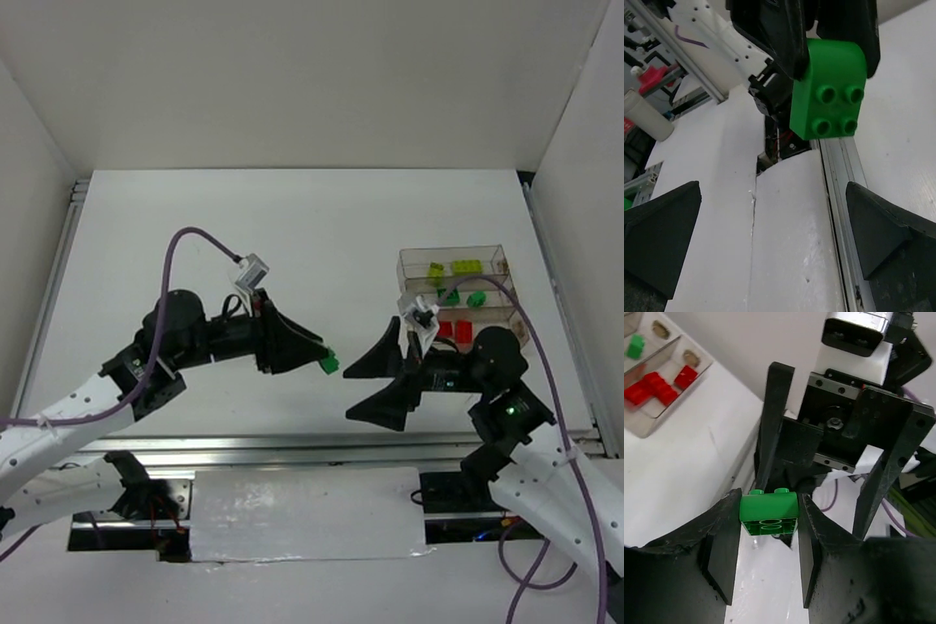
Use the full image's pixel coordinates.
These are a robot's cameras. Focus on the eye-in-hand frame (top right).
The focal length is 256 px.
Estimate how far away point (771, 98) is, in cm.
47.5
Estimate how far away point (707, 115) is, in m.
0.857
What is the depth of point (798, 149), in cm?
52.0
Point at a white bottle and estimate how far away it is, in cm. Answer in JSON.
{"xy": [643, 118], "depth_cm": 82.4}
